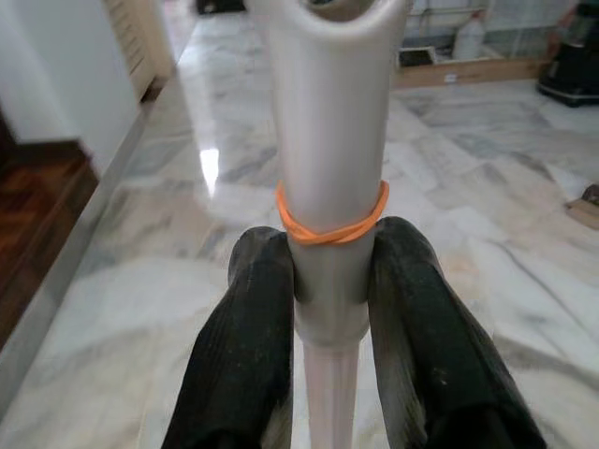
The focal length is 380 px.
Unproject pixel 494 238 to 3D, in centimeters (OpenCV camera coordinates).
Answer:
(56.3, 4.5, 111.9)

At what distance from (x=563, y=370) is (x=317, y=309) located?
96.7 centimetres

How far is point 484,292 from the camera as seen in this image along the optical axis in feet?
3.190

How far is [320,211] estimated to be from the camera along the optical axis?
0.236 ft

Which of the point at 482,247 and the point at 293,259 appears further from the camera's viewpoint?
the point at 482,247

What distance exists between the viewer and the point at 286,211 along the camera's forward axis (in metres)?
0.078

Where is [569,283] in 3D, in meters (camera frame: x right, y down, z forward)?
(0.684, 0.158, 0.976)

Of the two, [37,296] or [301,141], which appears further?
[37,296]

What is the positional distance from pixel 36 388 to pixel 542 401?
1092mm

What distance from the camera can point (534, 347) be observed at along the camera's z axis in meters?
0.860

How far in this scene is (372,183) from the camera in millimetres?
71

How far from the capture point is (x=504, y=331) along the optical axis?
0.890 metres

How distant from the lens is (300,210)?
0.073 metres

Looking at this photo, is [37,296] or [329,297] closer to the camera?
[329,297]

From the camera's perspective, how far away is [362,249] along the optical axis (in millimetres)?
81

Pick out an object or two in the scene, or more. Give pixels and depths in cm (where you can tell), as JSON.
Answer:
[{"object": "white broom handle", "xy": [329, 140], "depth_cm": 6.5}, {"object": "orange rubber band", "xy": [326, 238]}]

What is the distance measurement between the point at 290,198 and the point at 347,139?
17 millimetres

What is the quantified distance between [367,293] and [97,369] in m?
0.976
